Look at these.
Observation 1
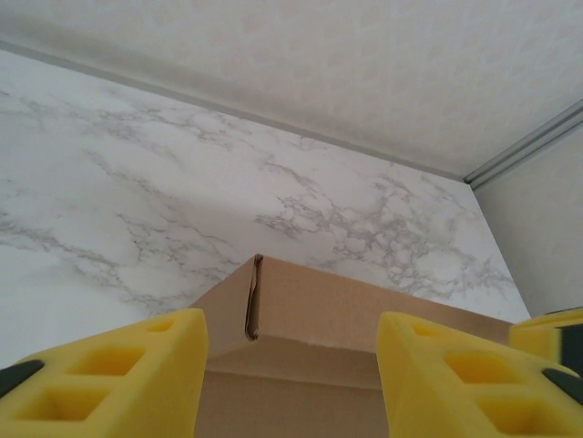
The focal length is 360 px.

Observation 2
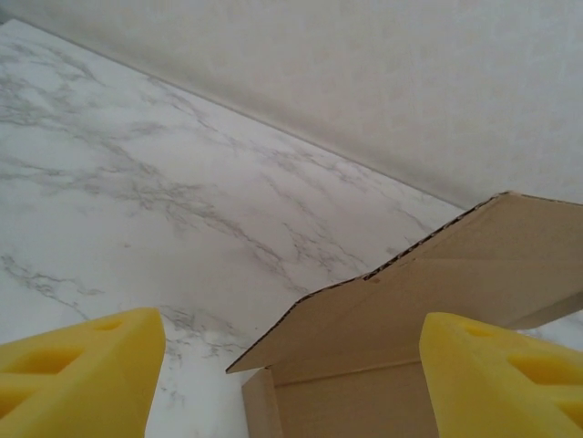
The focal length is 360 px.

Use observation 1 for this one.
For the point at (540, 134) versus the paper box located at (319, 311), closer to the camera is the paper box located at (319, 311).
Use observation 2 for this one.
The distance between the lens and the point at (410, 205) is 58.7 centimeters.
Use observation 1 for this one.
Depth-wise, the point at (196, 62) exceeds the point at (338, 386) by 8.6 centimeters.
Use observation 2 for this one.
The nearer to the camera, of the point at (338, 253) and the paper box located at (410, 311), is the paper box located at (410, 311).
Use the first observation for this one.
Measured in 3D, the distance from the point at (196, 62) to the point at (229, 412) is 40.7 centimeters.
